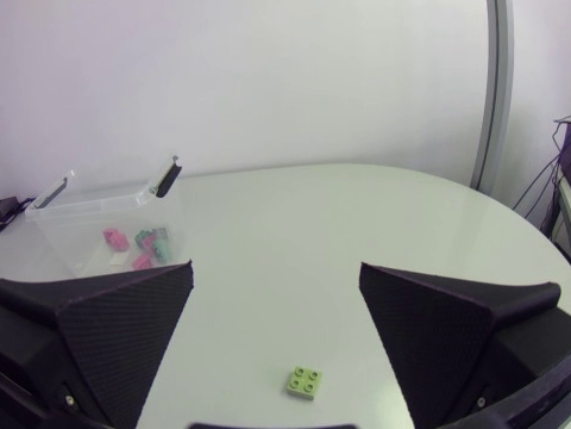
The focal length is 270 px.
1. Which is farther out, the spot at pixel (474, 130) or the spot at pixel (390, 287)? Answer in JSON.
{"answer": "spot at pixel (474, 130)"}
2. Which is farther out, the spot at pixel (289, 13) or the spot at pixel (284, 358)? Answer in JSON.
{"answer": "spot at pixel (289, 13)"}
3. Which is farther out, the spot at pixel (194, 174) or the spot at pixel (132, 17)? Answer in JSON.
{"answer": "spot at pixel (194, 174)"}
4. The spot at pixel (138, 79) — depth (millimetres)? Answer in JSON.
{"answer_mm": 604}
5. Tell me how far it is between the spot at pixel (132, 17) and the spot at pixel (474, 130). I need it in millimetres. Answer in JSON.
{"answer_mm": 1134}
